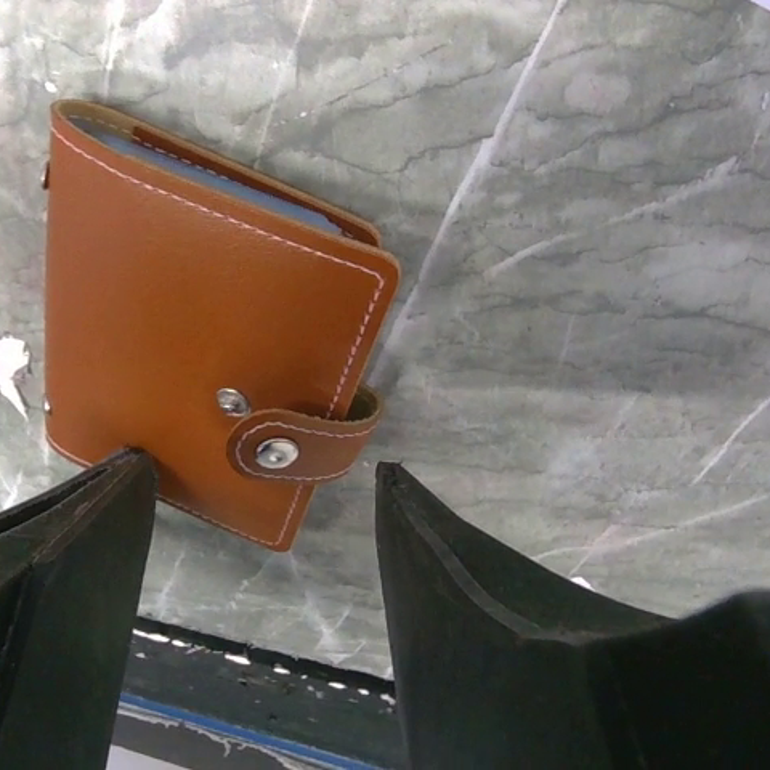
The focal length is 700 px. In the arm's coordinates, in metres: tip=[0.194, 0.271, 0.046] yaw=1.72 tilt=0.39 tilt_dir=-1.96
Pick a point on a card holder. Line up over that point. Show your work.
Card holder: at (225, 281)
Going straight down, the gripper lands at: (268, 453)
Offset right in the image ≈ -0.013 m
Offset up in the image ≈ 0.034 m
Image right, in the arm's axes = (cos(yaw), sin(yaw)) = (cos(1.72), sin(1.72)) = (-0.149, 0.989)
Image up, in the arm's axes = (-sin(yaw), cos(yaw)) = (-0.989, -0.149)
Move = offset right * image right + offset up * image up = -0.013 * (-0.149, 0.989) + 0.034 * (-0.989, -0.149) = (-0.032, -0.018) m
Target = tip + move = (0.194, 0.271) + (-0.032, -0.018) = (0.162, 0.253) m
Distance to move = sqrt((-0.032)^2 + (-0.018)^2) = 0.037 m
Lined up before the move (within 0.02 m)? 0.037 >= 0.02, so no
